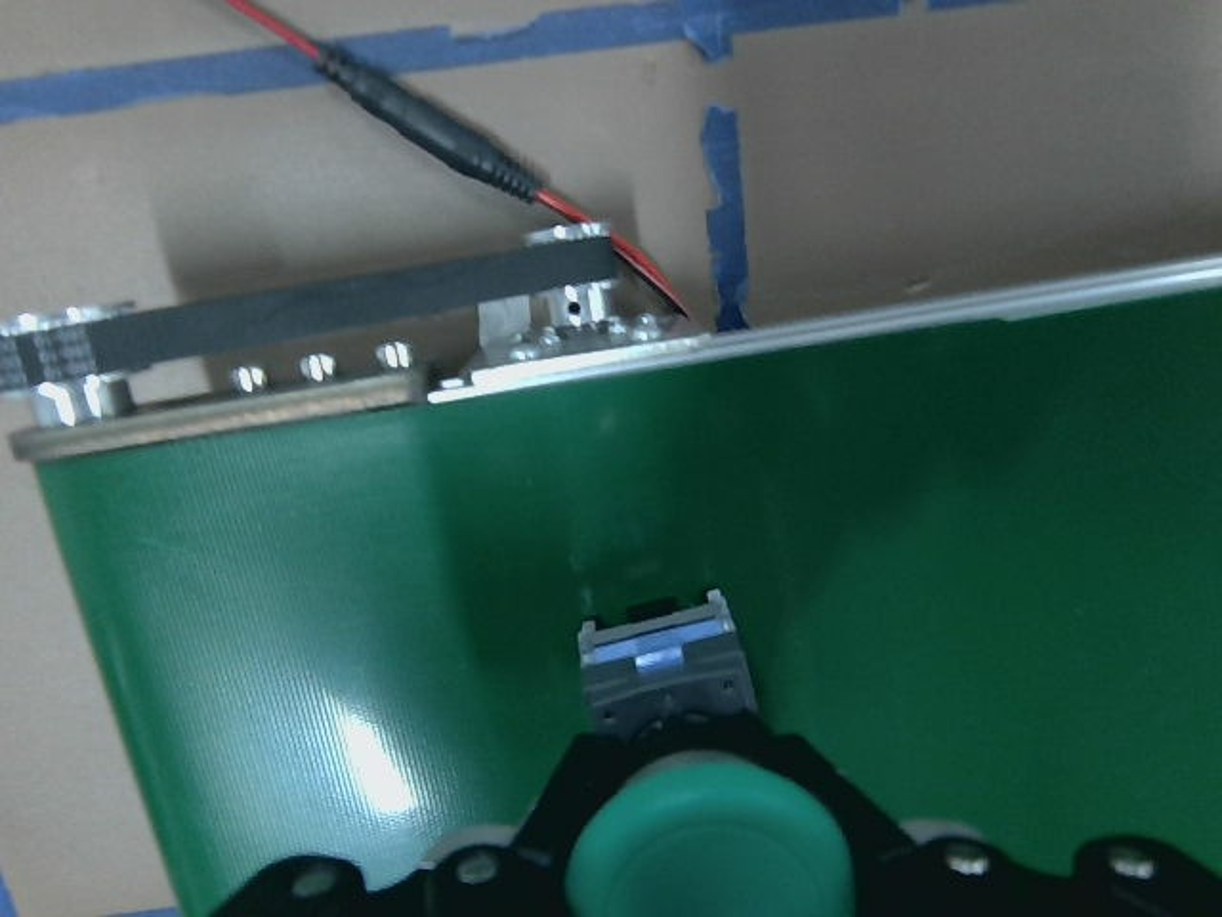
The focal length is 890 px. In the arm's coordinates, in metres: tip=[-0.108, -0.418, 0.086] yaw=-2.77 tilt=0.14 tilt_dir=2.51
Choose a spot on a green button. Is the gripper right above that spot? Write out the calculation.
Green button: pixel (711, 839)
Spot straight below the gripper: (667, 711)
Error right in the image ~ -0.001 m
Error up in the image ~ 0.016 m, after correcting for the viewing angle (in raw pixels, the point is below the landing spot)
Image right, in the arm's axes = (cos(yaw), sin(yaw)) = (cos(-2.77), sin(-2.77)) = (-0.932, -0.363)
Image up, in the arm's axes = (-sin(yaw), cos(yaw)) = (0.363, -0.932)
Move = error right * image right + error up * image up = -0.001 * (-0.932, -0.363) + 0.016 * (0.363, -0.932) = (0.007, -0.015) m
New position = tip + move = (-0.108, -0.418) + (0.007, -0.015) = (-0.101, -0.433) m
Distance to move = sqrt(0.007**2 + (-0.015)**2) = 0.017 m
Lined up (within 0.02 m)? 0.017 < 0.02, so yes
